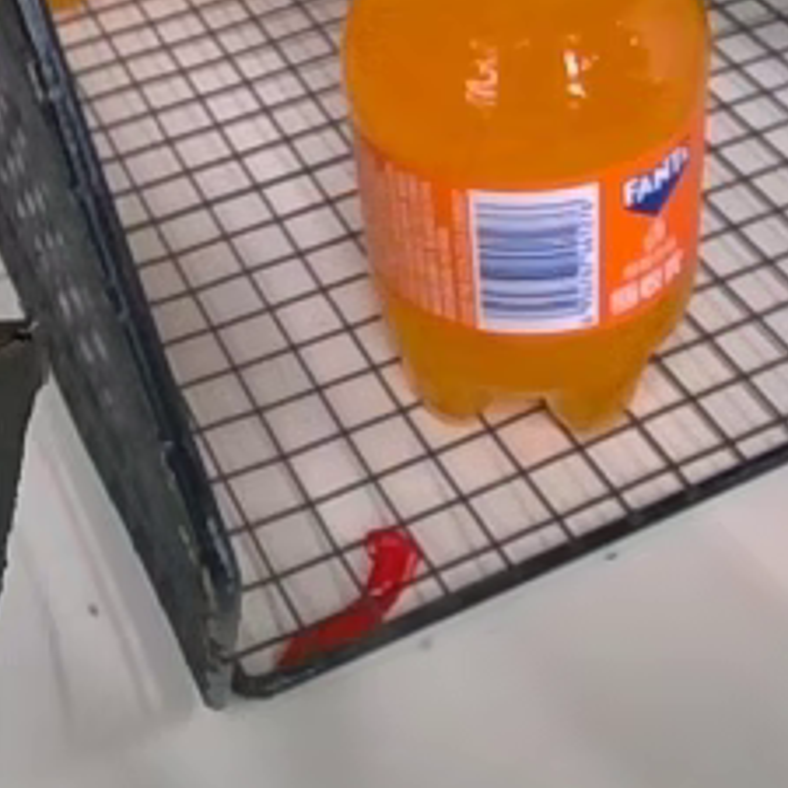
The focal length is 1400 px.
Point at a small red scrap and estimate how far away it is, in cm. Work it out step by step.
Pixel: (386, 565)
Edges: (321, 652), (406, 537)
Size in pixels = sqrt((406 - 321)**2 + (652 - 537)**2) = 143 px
Actual size ~ 2.6 cm
Depth = focal length * actual size / size in pixels = 1400 * 2.6 / 143 = 25.5 cm
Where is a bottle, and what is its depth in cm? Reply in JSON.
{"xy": [520, 1], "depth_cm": 21.7}
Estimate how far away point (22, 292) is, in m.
0.290
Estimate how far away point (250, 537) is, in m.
0.253
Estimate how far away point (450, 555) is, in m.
0.248
